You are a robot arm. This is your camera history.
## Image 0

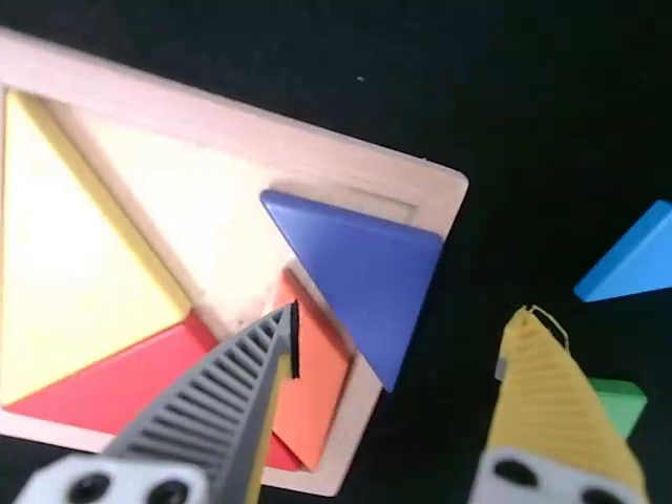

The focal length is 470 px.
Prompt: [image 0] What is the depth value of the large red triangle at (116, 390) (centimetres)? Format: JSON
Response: {"answer_cm": 16.6}

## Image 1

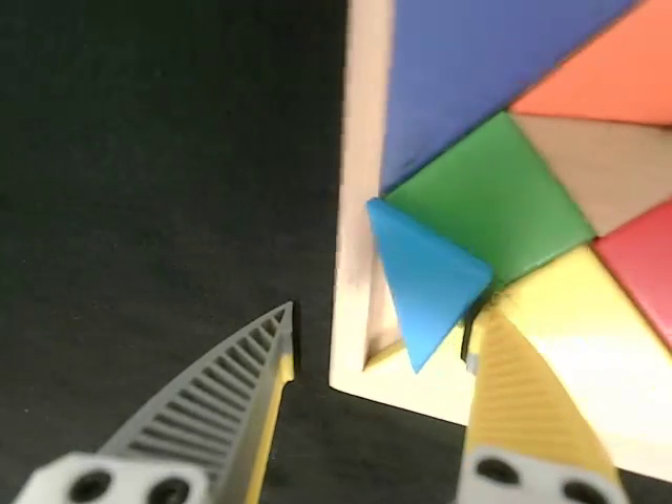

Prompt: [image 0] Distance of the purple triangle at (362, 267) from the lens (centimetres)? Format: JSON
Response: {"answer_cm": 14.8}

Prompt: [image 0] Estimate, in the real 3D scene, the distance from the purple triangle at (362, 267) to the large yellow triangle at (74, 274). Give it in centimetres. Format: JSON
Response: {"answer_cm": 9.0}

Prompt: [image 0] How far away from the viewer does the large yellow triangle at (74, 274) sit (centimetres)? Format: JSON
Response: {"answer_cm": 14.9}

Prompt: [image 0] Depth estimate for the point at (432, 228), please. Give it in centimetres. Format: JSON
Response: {"answer_cm": 14.8}

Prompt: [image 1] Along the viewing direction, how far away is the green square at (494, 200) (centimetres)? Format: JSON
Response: {"answer_cm": 12.6}

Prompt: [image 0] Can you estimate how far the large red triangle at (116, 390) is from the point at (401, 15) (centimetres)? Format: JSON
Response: {"answer_cm": 15.0}

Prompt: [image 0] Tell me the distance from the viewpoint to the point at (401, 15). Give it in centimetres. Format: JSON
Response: {"answer_cm": 12.7}

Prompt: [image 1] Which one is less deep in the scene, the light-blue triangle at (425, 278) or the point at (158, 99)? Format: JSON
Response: {"answer": "light-blue triangle at (425, 278)"}

